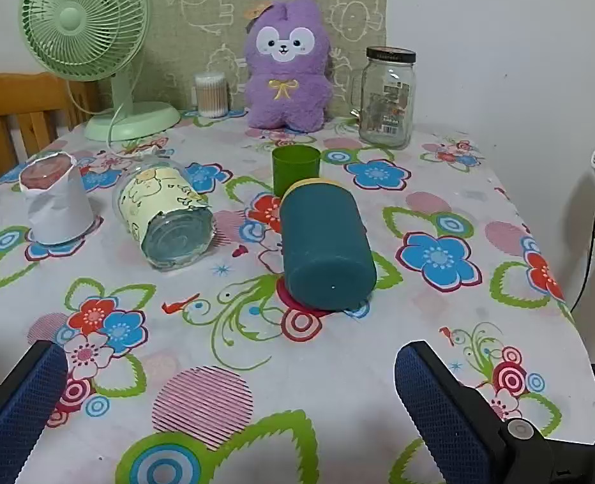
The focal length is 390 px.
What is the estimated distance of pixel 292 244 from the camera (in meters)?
0.280

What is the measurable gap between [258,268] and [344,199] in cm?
8.9

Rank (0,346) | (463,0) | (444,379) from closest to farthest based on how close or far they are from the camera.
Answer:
(444,379) → (0,346) → (463,0)

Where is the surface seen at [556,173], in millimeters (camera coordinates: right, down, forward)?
(536, -130, 669)

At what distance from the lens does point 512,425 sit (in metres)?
0.072

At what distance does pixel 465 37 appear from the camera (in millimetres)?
570

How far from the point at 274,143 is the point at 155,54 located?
32.6 centimetres

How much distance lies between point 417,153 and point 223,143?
283 mm

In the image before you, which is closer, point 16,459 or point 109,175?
point 16,459

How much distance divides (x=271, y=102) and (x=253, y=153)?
110 mm

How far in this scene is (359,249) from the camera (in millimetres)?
266

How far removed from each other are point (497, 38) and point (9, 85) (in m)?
1.007

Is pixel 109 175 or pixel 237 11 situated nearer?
pixel 109 175

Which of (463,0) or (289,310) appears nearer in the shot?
(289,310)

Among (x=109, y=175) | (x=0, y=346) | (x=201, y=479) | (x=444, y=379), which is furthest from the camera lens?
(x=109, y=175)

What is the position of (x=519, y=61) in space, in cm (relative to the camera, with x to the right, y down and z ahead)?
(41.3, -31.2, 57.2)

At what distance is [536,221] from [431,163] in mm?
395

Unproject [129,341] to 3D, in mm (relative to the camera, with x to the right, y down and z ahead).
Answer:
(-113, 70, 246)

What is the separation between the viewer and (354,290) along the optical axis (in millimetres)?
269

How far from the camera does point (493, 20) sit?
21.31 inches

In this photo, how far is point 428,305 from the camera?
290 millimetres

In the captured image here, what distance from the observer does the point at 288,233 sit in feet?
0.957

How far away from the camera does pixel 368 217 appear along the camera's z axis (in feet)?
1.291
